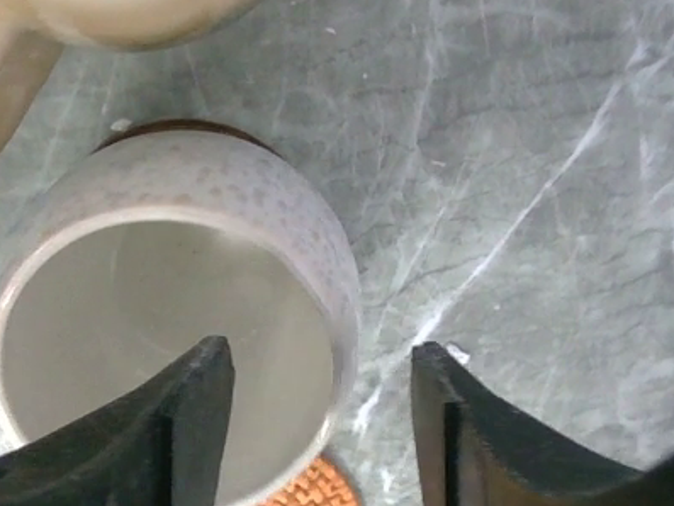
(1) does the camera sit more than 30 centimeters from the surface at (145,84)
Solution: Nope.
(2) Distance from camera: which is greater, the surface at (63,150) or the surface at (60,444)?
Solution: The surface at (63,150).
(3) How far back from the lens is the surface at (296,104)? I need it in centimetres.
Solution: ~22.5 centimeters.
